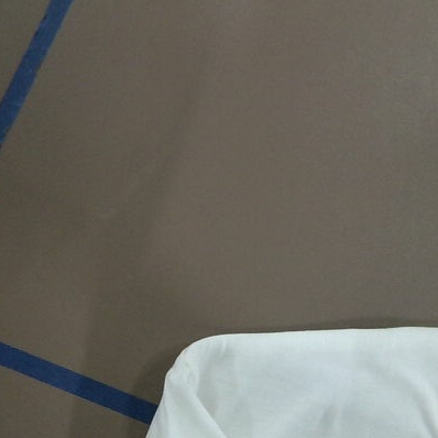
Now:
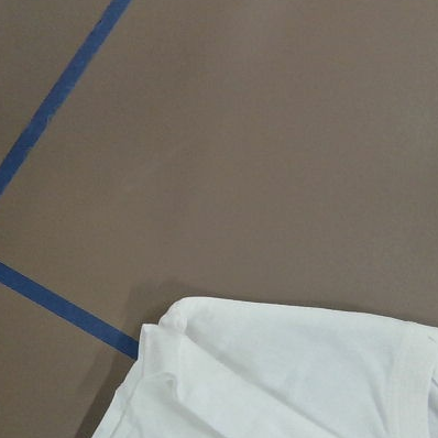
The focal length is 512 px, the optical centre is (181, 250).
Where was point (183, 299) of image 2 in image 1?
[191, 345]
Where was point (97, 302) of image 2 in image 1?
[86, 358]
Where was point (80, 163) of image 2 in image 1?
[44, 194]
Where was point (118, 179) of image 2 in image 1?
[92, 208]
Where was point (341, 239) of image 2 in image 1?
[367, 241]
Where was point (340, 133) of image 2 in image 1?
[351, 114]
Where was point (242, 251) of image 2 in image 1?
[251, 273]
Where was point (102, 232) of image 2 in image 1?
[82, 274]
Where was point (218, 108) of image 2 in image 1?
[201, 104]
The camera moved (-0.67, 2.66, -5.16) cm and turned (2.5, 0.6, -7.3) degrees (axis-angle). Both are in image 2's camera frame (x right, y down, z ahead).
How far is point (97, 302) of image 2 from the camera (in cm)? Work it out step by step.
Match in image 1: (86, 358)
Lens distortion: small
Corrected for the turn = (86, 358) rotated by (-2.5, -0.6, 7.3) degrees = (65, 368)
Shift in y = 368 - 302 = 66 px
Pixels from centre = 368 - 250 = 118 px
Depth = (focal length * move down - pixels from centre * move ahead) / shift = (512 * 2.66 - 118 * (-5.16)) / 66 = (1361.92 - (-608.88)) / 66 = 1970.8 / 66 = 29.9 cm
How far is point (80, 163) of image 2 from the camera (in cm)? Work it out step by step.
Match in image 1: (44, 194)
Lens distortion: small
Corrected for the turn = (44, 194) rotated by (-2.5, -0.6, 7.3) degrees = (46, 199)
Shift in y = 199 - 163 = 36 px
Pixels from centre = 199 - 250 = -51 px
Depth = (focal length * move down - pixels from centre * move ahead) / shift = (512 * 2.66 - (-51) * (-5.16)) / 36 = (1361.92 - 263.16) / 36 = 1098.76 / 36 = 30.5 cm
